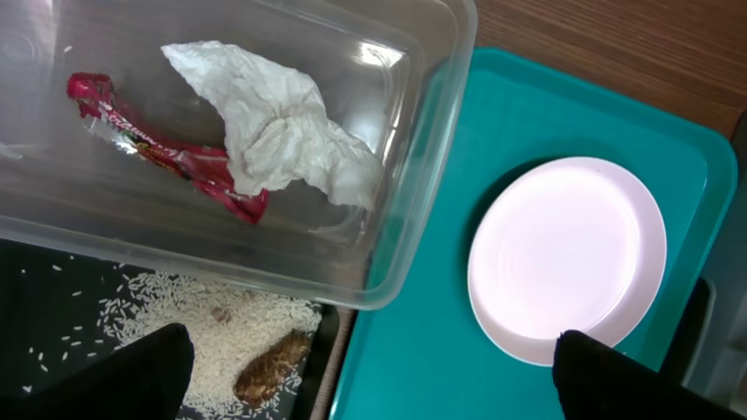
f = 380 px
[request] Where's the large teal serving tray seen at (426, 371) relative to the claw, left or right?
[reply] right
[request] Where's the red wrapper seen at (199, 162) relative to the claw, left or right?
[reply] left
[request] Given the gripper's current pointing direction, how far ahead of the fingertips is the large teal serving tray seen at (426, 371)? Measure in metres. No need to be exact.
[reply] about 0.18 metres
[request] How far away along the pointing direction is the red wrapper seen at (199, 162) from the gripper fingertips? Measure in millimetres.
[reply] about 172 millimetres
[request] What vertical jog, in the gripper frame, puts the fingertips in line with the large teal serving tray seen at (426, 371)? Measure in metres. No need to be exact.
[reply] down: 0.21 metres
